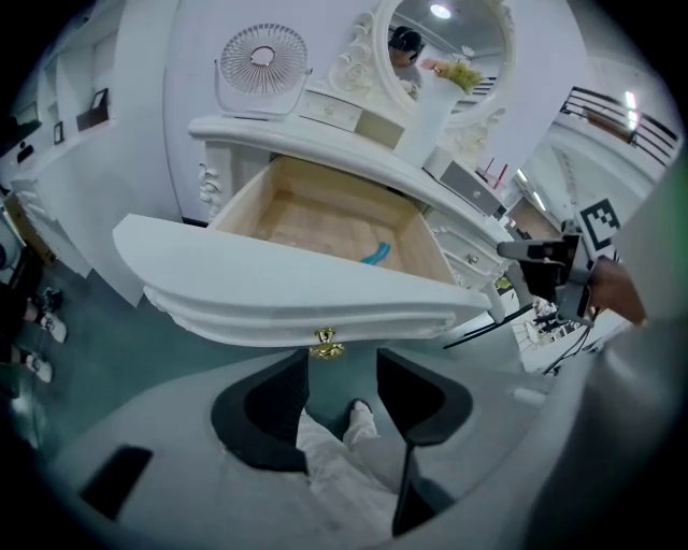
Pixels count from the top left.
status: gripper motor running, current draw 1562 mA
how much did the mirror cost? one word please unknown
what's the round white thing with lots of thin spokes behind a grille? a small fan
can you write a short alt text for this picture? a fisheye view of a gripper in front of a white vanity with an open wooden-lined drawer.
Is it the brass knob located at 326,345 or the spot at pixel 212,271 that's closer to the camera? It looks like the spot at pixel 212,271 is nearer.
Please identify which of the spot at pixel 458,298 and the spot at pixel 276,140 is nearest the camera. The spot at pixel 458,298 is the nearer one.
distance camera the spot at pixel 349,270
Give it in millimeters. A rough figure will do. It's about 119mm away.
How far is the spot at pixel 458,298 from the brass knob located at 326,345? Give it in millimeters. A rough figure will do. About 141mm apart.
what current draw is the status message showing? 1562 mA
